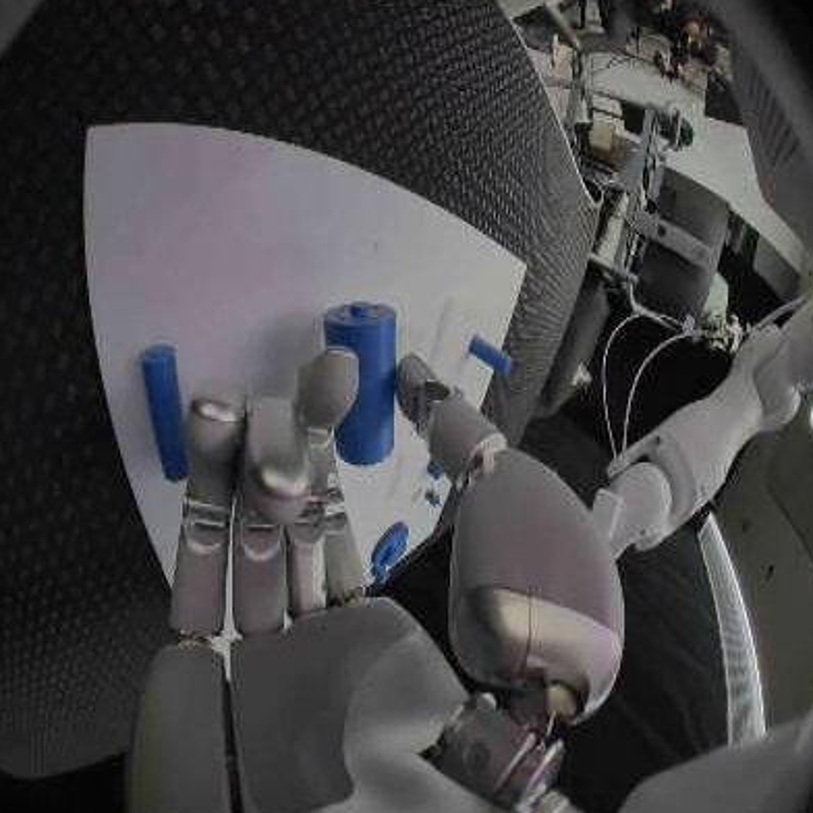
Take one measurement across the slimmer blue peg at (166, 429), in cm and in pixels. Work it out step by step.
True size ≈ 4.9 cm
Edges: (156, 347), (173, 481)
Apparent size = sqrt((173 - 156)^2 + (481 - 347)^2) = 135 px
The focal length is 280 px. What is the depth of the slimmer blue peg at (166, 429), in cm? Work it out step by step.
Depth = focal length * true size / apparent size = 280 * 4.9 / 135 = 10.2 cm
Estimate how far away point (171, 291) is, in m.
0.09
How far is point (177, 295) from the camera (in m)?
0.09
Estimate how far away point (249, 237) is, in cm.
10.2
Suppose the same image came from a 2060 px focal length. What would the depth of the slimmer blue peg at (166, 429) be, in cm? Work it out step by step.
Depth = focal length * true size / apparent size = 2060 * 4.9 / 135 = 74.8 cm
